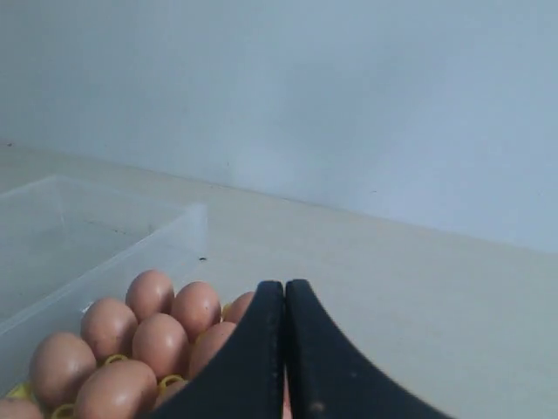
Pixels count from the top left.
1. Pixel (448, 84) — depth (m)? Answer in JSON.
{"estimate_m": 0.543}
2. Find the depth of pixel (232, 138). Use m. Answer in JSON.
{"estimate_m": 0.689}
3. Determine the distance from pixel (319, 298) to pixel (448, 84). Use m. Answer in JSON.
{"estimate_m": 0.311}
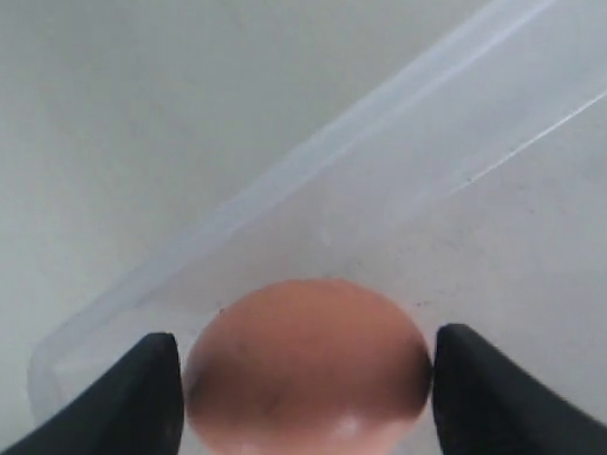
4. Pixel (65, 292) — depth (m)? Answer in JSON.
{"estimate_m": 0.204}
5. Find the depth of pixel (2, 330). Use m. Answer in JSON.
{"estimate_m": 0.217}
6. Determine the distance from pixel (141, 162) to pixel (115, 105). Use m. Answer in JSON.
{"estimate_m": 0.025}
